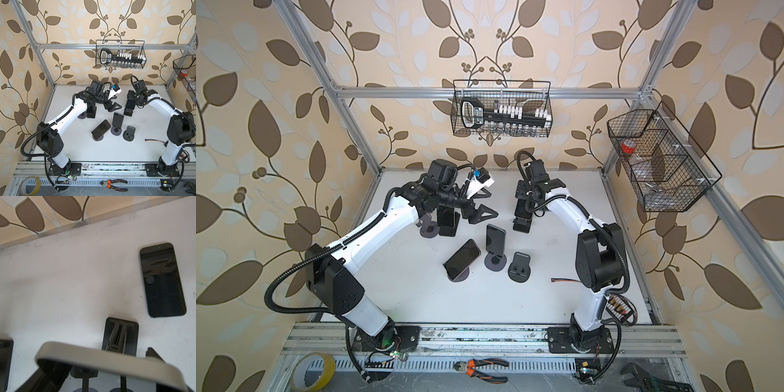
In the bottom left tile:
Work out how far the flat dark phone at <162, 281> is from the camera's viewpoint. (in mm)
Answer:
233 mm.
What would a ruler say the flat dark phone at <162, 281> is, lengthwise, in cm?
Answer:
14.9 cm.
